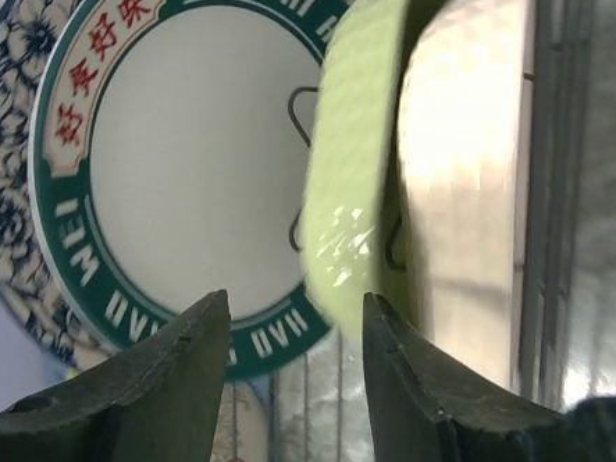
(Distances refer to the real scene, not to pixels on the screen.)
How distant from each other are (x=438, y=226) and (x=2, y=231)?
0.16 m

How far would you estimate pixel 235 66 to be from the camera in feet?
0.83

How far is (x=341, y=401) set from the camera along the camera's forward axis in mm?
382

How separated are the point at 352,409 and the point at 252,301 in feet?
0.47

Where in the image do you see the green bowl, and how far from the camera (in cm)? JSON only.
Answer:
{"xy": [365, 187], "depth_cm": 15.2}

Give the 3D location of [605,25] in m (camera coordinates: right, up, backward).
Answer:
(0.132, 0.091, -0.241)

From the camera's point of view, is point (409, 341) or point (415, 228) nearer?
point (409, 341)

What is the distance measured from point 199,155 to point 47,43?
73 millimetres

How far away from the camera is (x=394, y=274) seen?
0.16 meters

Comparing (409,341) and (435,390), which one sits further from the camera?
(409,341)

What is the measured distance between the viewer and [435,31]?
0.479 feet

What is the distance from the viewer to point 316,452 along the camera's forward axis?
1.335ft

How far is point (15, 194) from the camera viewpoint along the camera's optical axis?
0.688ft

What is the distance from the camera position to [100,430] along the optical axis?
64 millimetres

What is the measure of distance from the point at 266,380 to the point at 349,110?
319mm

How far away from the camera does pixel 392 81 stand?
147 millimetres

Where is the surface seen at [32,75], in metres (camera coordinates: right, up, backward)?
(-0.106, 0.059, -0.210)

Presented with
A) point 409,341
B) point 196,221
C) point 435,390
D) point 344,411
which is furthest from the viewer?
point 344,411
